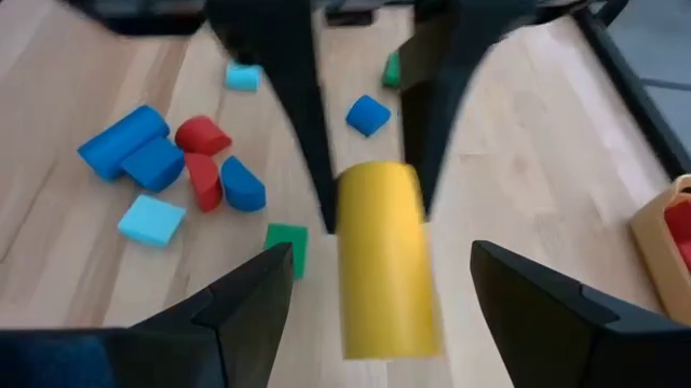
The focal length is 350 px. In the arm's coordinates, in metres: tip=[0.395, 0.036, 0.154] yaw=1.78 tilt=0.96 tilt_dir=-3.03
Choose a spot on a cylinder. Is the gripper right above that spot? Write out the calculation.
Cylinder: pixel (385, 259)
Going straight down, the gripper lands at: (379, 254)
Error right in the image ≈ 0.000 m
Error up in the image ≈ -0.003 m
Image right, in the arm's axes = (cos(yaw), sin(yaw)) = (cos(1.78), sin(1.78)) = (-0.208, 0.978)
Image up, in the arm's axes = (-sin(yaw), cos(yaw)) = (-0.978, -0.208)
Move = error right × image right + error up × image up = 0.000 × (-0.208, 0.978) + (-0.003) × (-0.978, -0.208) = (0.003, 0.001) m
New position = tip + move = (0.395, 0.036) + (0.003, 0.001) = (0.398, 0.037) m
Distance to move = √(0.003² + 0.001²) = 0.003 m
Lined up (within 0.02 m)? 0.003 < 0.02, so yes
